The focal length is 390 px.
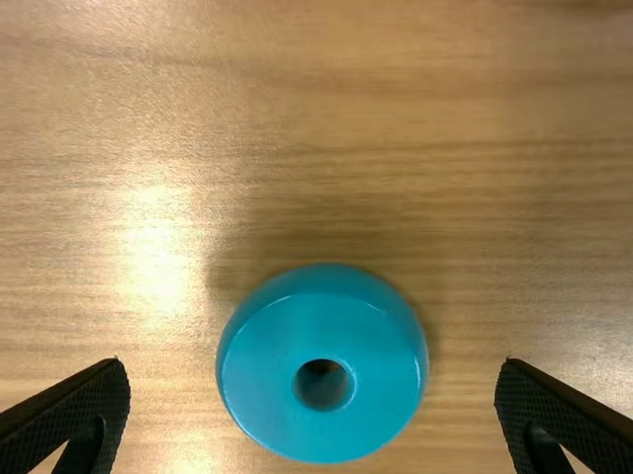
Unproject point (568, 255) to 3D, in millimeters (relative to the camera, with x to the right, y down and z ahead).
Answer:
(78, 5, 115)

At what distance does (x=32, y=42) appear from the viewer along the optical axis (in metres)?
0.105

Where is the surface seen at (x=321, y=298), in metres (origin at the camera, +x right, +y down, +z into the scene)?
(0.003, 0.016, 0.101)

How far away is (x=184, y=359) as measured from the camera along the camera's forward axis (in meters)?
0.131

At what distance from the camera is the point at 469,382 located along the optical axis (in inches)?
5.05

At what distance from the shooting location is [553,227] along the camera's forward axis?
4.43 inches

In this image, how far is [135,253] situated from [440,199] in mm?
95

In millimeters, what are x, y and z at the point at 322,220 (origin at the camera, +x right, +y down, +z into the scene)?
(4, -5, 115)

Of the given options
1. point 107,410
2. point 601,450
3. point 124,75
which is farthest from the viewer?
point 124,75

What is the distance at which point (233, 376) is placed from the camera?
0.108 metres

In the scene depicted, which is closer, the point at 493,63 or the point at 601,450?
the point at 601,450

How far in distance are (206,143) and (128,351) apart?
0.077 m

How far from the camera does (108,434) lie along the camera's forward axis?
8.6 cm

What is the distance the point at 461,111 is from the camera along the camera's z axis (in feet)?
0.344

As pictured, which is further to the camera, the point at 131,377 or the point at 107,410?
the point at 131,377

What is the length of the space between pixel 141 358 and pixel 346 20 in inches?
4.89

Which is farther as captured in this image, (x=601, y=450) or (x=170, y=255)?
(x=170, y=255)

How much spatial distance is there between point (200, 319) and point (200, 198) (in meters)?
0.040

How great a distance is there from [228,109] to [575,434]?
107 mm

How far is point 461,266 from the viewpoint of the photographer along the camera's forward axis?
0.384 ft

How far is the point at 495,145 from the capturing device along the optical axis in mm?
107

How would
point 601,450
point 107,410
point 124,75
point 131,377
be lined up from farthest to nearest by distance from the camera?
point 131,377, point 124,75, point 107,410, point 601,450
